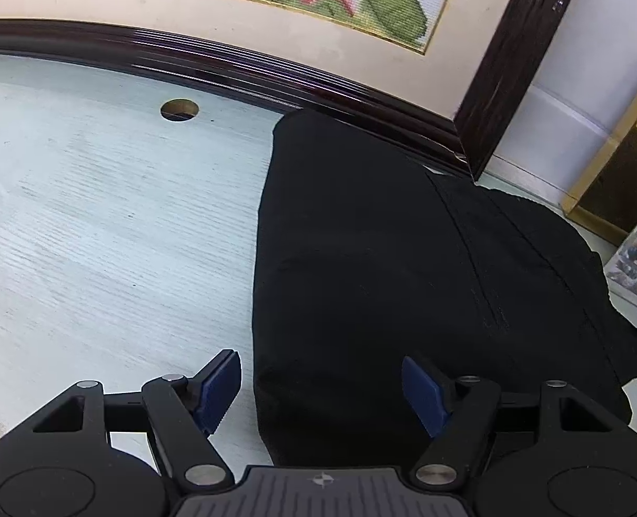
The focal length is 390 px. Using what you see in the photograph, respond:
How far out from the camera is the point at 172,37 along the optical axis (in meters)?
0.311

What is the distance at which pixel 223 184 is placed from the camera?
295mm

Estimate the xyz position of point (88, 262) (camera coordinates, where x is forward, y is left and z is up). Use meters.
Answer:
(0.231, 0.154, -0.002)

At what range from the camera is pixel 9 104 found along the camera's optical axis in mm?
294

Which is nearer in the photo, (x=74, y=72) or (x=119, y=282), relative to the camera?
(x=119, y=282)

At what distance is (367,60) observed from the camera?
312mm

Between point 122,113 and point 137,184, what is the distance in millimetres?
99

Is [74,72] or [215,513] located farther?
[74,72]

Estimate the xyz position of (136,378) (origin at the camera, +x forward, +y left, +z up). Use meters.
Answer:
(0.200, 0.104, -0.068)

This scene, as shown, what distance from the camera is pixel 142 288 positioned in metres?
0.232

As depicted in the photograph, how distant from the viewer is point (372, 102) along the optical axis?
0.329 m

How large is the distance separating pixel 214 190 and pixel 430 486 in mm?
268

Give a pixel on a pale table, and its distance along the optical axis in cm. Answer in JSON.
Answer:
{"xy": [57, 239], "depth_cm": 23.4}

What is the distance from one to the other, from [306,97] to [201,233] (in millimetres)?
162

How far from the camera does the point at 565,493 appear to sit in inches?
1.89

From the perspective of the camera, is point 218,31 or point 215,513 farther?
point 218,31

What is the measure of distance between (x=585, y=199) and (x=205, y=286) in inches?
15.95

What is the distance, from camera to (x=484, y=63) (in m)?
0.285
